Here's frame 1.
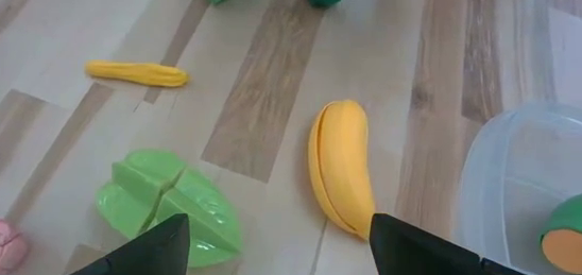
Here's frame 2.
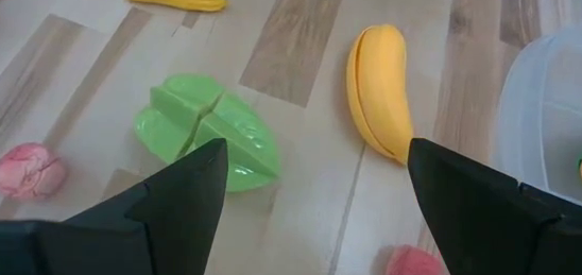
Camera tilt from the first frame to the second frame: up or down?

down

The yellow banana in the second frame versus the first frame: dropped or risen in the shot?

risen

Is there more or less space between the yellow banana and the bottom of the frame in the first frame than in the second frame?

less

